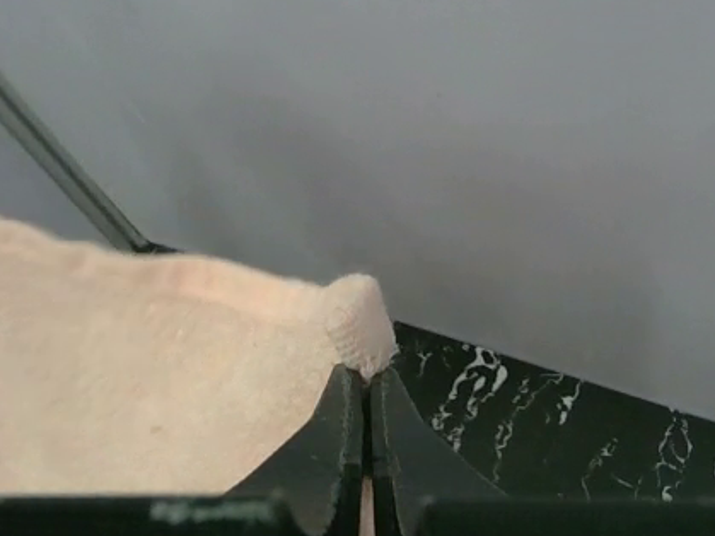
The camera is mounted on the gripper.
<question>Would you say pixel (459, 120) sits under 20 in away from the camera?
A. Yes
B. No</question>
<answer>A.</answer>
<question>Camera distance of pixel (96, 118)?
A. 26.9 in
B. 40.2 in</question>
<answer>A.</answer>
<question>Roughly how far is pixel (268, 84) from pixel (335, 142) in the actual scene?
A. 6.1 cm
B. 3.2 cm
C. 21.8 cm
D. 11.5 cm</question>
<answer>A.</answer>
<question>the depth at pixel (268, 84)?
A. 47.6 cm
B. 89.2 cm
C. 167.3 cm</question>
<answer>A.</answer>
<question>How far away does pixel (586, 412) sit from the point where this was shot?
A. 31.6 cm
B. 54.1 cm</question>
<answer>B.</answer>
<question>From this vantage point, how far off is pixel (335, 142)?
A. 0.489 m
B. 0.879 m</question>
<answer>A.</answer>
